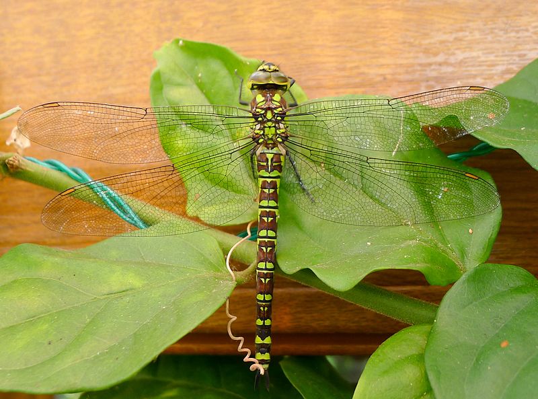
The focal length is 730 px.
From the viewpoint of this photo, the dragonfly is sixteen centimetres away.
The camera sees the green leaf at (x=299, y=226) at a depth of fourteen centimetres.
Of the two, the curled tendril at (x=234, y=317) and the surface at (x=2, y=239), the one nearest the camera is the curled tendril at (x=234, y=317).
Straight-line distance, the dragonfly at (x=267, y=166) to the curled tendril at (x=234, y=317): four centimetres.
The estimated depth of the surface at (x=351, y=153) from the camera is fifteen centimetres.
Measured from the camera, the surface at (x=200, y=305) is thirteen centimetres away.
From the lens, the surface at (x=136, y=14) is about eighteen centimetres away.
